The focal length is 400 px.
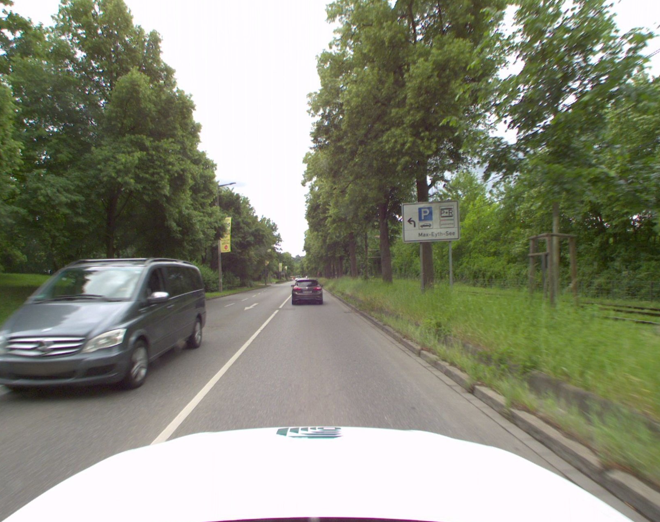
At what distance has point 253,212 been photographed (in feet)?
231

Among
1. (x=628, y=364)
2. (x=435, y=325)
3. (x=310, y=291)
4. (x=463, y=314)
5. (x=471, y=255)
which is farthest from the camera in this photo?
(x=471, y=255)

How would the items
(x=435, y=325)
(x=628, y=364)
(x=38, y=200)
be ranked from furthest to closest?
(x=38, y=200), (x=435, y=325), (x=628, y=364)

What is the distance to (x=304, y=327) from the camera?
11.9 meters

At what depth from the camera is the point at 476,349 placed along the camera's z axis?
627cm

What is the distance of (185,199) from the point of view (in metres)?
24.1

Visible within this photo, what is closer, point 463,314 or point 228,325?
point 463,314

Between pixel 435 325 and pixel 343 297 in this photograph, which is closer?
pixel 435 325

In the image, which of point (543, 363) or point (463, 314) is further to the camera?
point (463, 314)

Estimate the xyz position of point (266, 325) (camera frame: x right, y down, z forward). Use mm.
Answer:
(-2053, 2043, 12426)

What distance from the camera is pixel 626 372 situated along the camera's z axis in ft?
11.4

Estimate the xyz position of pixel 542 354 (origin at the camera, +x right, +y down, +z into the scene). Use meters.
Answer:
(2.50, 1.11, 4.86)

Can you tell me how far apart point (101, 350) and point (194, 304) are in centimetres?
298

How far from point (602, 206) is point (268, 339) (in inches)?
1059

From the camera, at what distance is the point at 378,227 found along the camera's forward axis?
25370 mm

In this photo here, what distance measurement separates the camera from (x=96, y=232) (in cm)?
2011

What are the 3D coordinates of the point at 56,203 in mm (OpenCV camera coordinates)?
(-11337, -2346, 15731)

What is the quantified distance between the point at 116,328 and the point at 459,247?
173 feet

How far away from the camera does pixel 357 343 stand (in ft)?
29.2

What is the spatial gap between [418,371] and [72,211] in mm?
16968

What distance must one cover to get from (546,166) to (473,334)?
111 inches

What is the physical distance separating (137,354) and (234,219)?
4109cm

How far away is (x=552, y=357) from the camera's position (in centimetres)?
468
